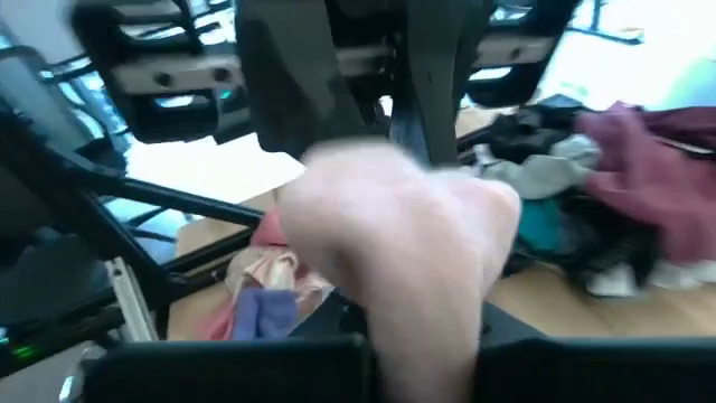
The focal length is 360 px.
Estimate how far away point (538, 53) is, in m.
0.158
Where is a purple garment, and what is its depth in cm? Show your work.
Location: (266, 308)
Edge pixels: (235, 314), (297, 314)
Apparent size = 297 - 235 = 62 px
Physical size ≈ 7.2 cm
Distance from the camera = focal length · physical size / apparent size = 360 · 7.2 / 62 = 41.8 cm
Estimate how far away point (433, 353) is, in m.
0.060
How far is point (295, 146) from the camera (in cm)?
13.8
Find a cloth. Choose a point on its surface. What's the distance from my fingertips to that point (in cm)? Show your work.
Where the fingertips would meet: pixel (400, 262), depth ≈ 10.9 cm
Cloth: pixel (548, 174), depth ≈ 41.7 cm
Forward = object depth - fingertip depth = 41.7 - 10.9 = 30.8 cm
Right of the fingertips ≈ 20.2 cm
Down from the fingertips ≈ -5.0 cm
Straight-line distance = √(forward² + right² + down²) = √(30.8² + 20.2² + (-5.0)²) = 37.2 cm
